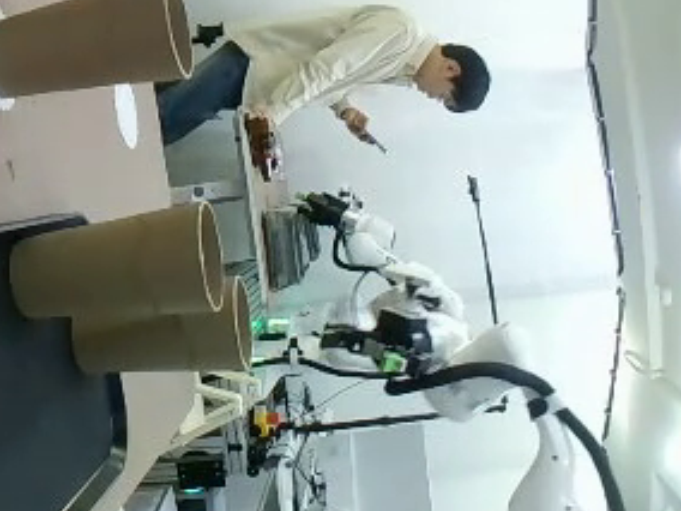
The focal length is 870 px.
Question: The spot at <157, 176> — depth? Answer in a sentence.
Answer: In this image, the depth of the spot at <157, 176> is roughly 1.185 m.

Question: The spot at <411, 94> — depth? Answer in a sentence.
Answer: In this image, the depth of the spot at <411, 94> is roughly 3.372 m.

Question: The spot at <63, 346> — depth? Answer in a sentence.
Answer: In this image, the depth of the spot at <63, 346> is roughly 0.737 m.

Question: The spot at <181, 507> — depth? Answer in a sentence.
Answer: In this image, the depth of the spot at <181, 507> is roughly 2.648 m.

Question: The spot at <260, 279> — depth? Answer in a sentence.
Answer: In this image, the depth of the spot at <260, 279> is roughly 2.479 m.

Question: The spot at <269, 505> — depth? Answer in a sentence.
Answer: In this image, the depth of the spot at <269, 505> is roughly 2.665 m.

